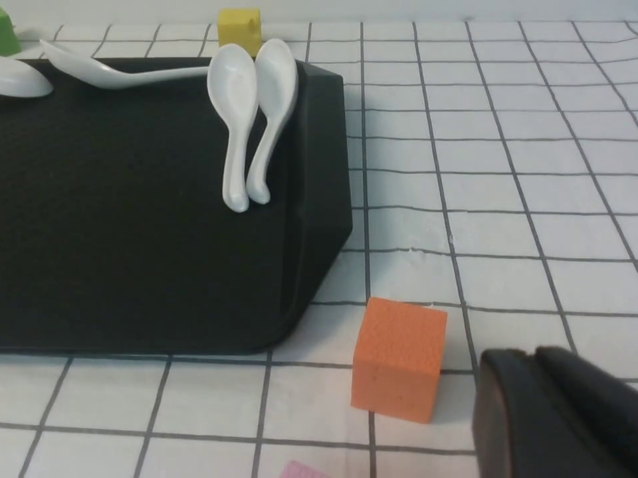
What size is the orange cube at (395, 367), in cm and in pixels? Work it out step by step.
Physical size: about 4.9 cm
Opposite edges: (387, 416), (408, 303)
Size in the image = sqrt((408 - 387)^2 + (416 - 303)^2) = 115 px
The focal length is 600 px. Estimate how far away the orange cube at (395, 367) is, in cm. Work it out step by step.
Distance = focal length * physical size / size in the image = 600 * 4.9 / 115 = 25.6 cm
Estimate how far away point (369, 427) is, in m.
0.254
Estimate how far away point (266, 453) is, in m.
0.247
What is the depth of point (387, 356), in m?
0.235
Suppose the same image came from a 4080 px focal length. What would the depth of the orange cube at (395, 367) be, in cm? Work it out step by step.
Distance = focal length * physical size / size in the image = 4080 * 4.9 / 115 = 173.8 cm
